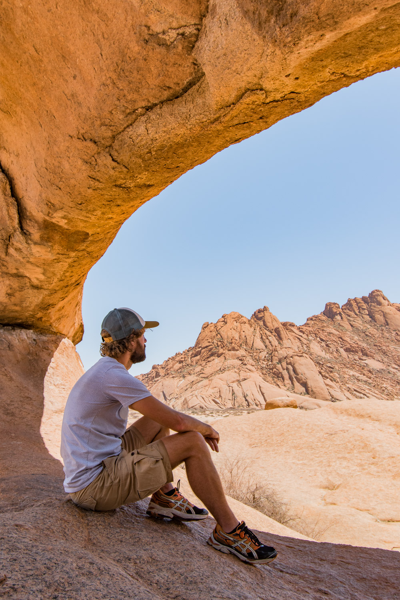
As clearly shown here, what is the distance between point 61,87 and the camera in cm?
320

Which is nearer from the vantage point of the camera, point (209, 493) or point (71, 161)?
point (209, 493)

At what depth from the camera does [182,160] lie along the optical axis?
3322 mm

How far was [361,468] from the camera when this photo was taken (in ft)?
26.1

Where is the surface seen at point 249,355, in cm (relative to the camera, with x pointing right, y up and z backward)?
(467, -516, -3409)

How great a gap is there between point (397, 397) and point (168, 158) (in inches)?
1307

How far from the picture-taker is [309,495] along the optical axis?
22.5 ft

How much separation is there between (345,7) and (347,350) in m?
40.1

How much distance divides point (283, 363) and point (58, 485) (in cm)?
3092

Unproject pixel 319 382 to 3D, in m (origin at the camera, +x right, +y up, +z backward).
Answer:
(9.79, -6.74, -29.80)

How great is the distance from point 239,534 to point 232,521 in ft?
0.24

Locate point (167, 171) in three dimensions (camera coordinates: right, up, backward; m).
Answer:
(-0.32, 1.22, -3.47)

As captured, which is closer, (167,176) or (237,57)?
(237,57)

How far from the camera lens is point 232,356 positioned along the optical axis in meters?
33.1

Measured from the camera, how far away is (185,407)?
961 inches

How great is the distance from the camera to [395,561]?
2.95 meters

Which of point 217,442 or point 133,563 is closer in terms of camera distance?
point 133,563

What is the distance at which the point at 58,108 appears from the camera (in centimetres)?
331

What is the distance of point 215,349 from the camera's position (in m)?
35.4

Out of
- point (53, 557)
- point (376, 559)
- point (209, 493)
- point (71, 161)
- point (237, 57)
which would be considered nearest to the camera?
point (53, 557)

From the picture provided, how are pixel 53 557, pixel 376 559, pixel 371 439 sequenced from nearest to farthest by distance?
pixel 53 557 → pixel 376 559 → pixel 371 439

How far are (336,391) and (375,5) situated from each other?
3049cm

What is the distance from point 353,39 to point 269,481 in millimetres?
7665
